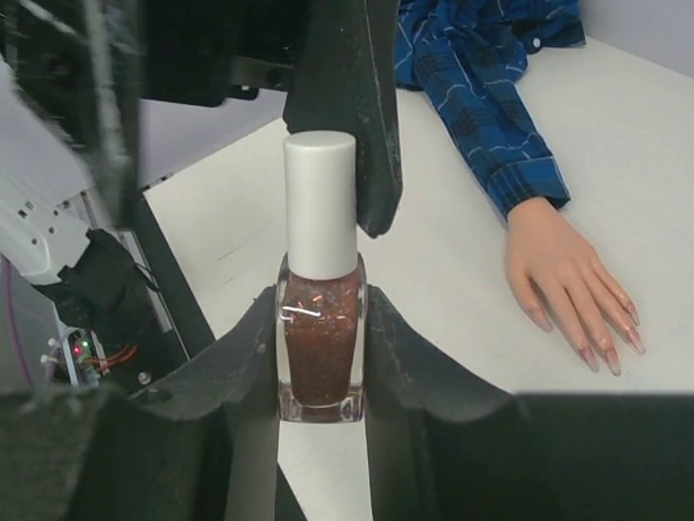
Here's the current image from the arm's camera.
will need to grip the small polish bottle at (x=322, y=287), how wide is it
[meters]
It measures about 0.02 meters.

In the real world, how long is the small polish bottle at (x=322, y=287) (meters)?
Estimated 0.07 meters.

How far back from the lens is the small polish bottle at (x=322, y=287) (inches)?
I'd estimate 5 inches.

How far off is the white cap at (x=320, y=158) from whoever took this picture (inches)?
Approximately 4 inches.

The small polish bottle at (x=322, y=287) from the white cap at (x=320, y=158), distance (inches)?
It's about 1 inch.

